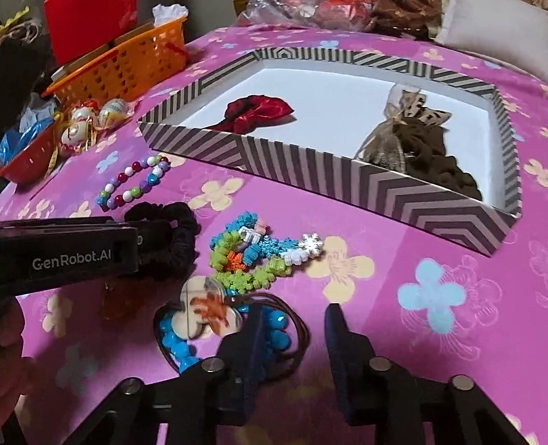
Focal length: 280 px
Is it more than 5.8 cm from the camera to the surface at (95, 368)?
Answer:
Yes.
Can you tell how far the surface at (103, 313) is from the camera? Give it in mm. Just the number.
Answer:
150
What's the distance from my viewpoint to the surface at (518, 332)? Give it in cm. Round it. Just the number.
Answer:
9
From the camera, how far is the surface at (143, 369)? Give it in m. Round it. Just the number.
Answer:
0.12
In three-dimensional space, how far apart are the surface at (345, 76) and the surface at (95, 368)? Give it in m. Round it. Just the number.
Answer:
0.39
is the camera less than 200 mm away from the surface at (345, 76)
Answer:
No.
